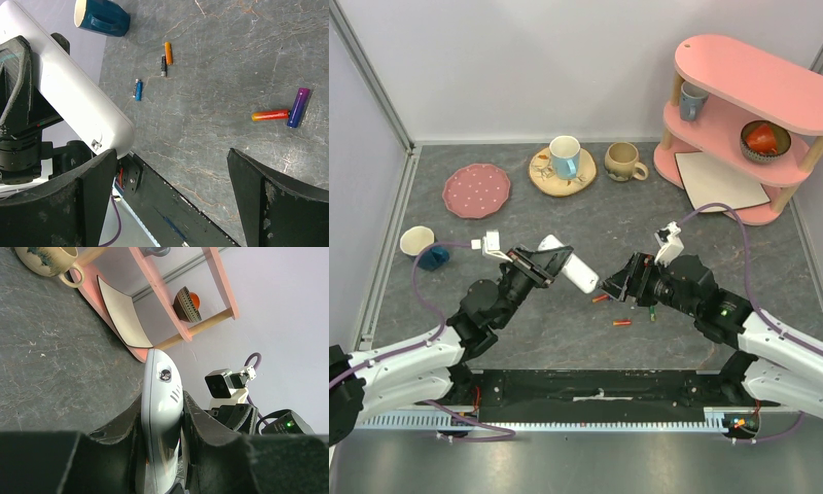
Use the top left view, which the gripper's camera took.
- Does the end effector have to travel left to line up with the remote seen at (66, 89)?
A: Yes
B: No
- A
